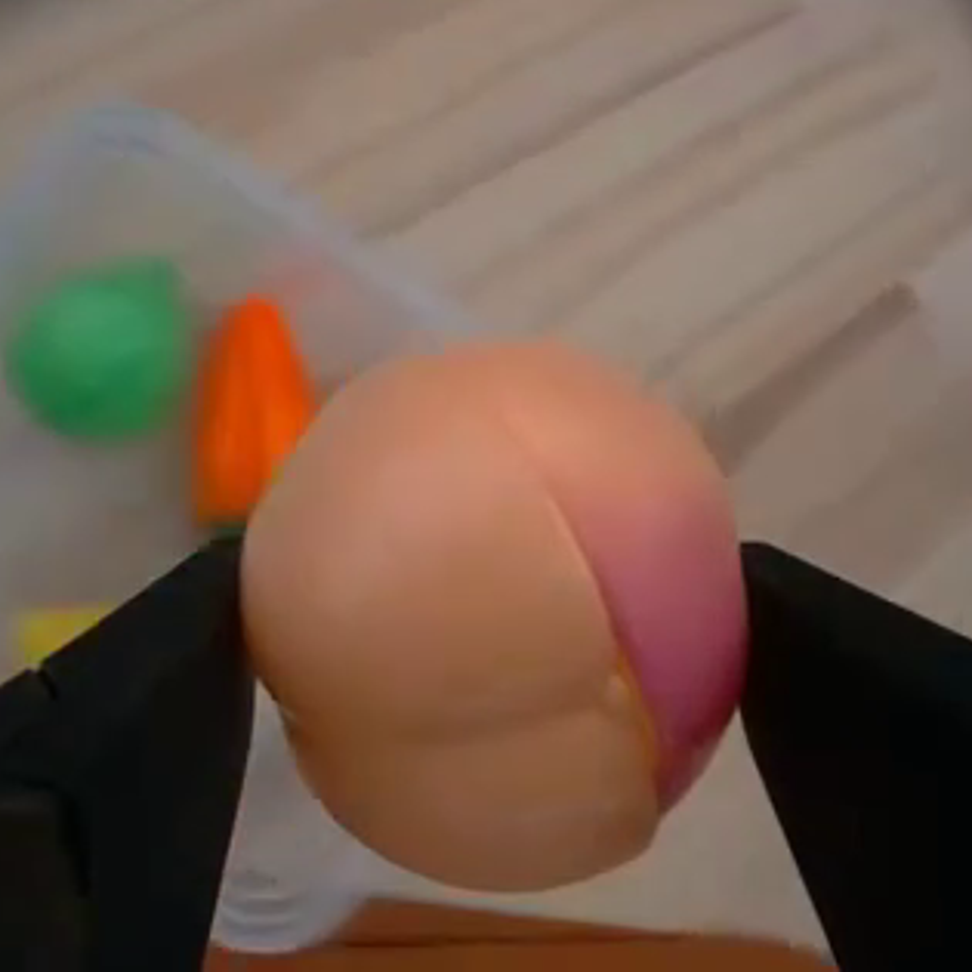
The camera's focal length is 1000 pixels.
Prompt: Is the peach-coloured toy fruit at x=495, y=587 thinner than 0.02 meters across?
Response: no

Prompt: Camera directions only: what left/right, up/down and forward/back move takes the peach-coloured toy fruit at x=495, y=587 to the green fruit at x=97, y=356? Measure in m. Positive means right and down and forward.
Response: -0.087, -0.032, 0.179

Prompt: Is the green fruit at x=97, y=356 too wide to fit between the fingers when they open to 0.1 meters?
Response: no

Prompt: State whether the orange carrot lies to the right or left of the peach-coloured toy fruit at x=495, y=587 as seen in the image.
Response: left

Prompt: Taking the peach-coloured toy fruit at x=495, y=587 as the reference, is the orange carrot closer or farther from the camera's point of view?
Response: farther

